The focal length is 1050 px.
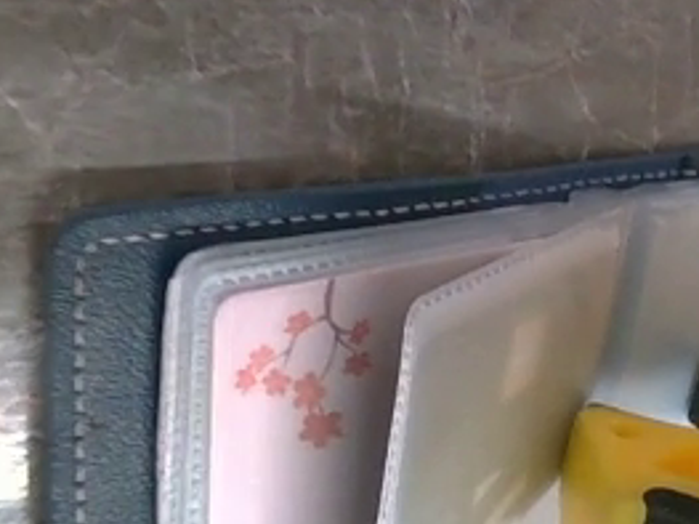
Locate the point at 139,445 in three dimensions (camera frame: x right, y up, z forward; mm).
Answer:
(-26, -22, 128)

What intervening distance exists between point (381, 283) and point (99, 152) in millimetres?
41

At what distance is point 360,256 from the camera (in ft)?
0.441

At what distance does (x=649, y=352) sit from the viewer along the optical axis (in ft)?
0.568

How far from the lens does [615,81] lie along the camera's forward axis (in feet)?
0.508

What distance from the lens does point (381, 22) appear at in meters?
0.130

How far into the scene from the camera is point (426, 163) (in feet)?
0.465

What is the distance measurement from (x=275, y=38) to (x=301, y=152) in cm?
1.5

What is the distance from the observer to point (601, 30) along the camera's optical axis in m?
0.150

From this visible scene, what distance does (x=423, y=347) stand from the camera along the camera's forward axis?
128mm

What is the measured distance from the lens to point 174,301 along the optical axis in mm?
122

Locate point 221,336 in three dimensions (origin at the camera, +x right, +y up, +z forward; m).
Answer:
(-0.015, -0.009, 0.126)

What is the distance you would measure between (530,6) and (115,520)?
0.086 meters

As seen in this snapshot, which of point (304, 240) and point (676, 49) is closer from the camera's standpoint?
point (304, 240)

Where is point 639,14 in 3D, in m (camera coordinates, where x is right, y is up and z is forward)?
(0.043, 0.037, 0.153)

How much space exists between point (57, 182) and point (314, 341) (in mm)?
38

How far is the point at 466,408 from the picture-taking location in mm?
139

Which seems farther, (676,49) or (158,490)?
(676,49)
